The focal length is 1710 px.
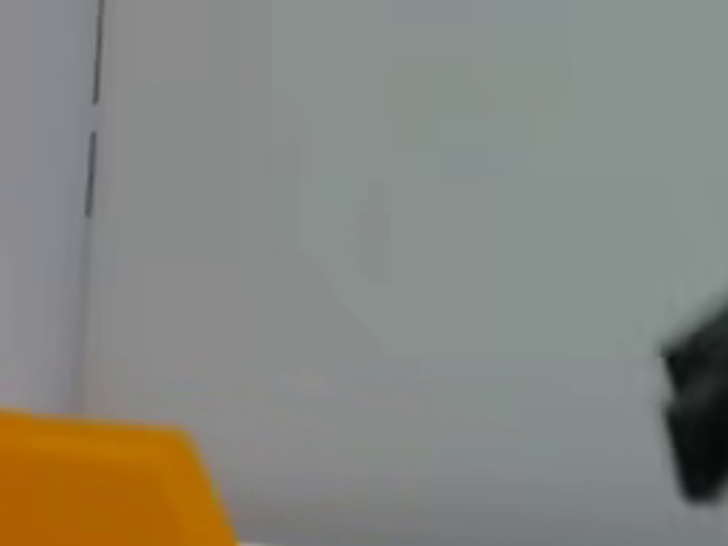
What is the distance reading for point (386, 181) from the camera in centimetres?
90.2

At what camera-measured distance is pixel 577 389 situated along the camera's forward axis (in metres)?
0.885

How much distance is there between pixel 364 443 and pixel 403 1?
23.4 cm

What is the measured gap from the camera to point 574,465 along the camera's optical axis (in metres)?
0.890

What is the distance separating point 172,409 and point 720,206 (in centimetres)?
31.4

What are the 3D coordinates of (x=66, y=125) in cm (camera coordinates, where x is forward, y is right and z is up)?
(91.4, -15.4, 7.8)

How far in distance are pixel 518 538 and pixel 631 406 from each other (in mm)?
92

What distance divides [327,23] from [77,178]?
0.157 m

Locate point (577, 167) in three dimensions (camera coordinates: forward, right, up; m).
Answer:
(0.874, 0.109, 0.054)

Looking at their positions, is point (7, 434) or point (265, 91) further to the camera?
point (265, 91)

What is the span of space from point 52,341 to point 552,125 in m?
0.285

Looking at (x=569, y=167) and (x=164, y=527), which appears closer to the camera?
(x=164, y=527)

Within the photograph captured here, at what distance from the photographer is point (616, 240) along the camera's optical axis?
2.861ft

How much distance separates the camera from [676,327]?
34.16 inches

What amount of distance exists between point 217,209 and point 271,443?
0.128 meters

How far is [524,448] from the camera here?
2.940ft

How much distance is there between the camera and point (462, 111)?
88.7cm

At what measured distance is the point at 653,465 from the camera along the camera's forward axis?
87.9 cm

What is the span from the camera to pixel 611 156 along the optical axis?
869 mm

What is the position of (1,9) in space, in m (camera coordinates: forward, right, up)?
(0.829, -0.170, 0.125)

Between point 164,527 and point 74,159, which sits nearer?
point 164,527
